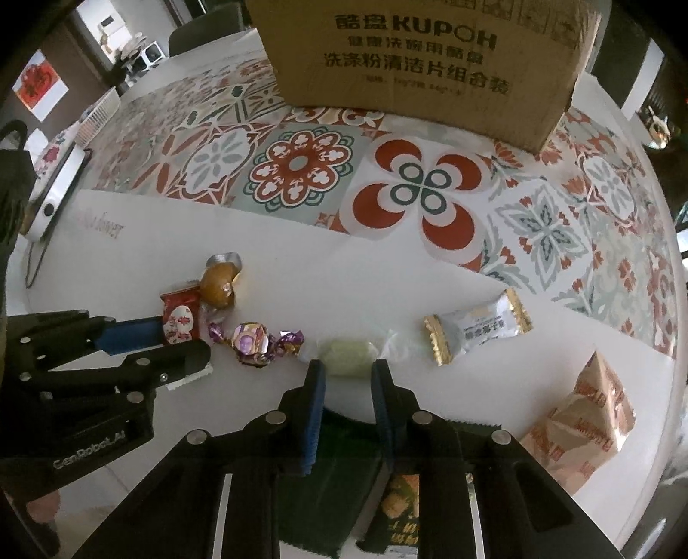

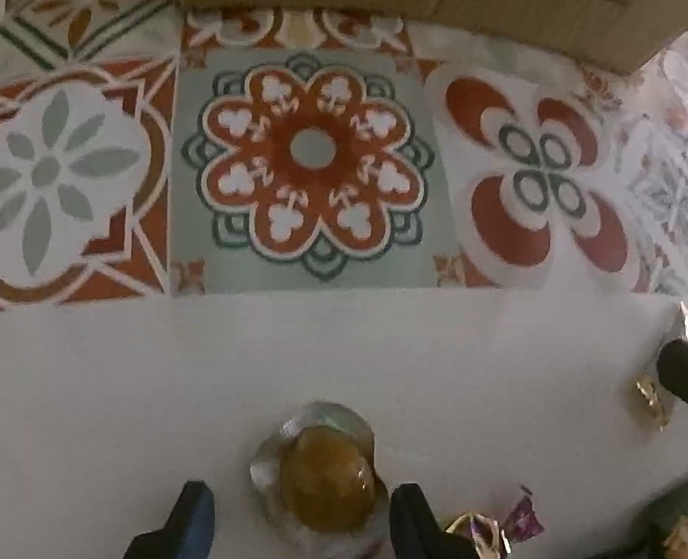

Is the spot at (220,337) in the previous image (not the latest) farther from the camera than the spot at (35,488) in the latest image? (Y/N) Y
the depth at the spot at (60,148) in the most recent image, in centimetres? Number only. 13.3
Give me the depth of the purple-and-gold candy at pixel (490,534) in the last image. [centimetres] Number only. 11.0
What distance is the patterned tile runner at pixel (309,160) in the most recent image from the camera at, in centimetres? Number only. 14.7
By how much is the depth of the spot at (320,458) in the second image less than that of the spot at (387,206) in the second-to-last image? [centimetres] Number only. 4.4
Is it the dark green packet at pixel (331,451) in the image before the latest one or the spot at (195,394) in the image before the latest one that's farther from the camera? spot at (195,394) in the image before the latest one
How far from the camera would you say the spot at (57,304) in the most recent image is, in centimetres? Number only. 11.7
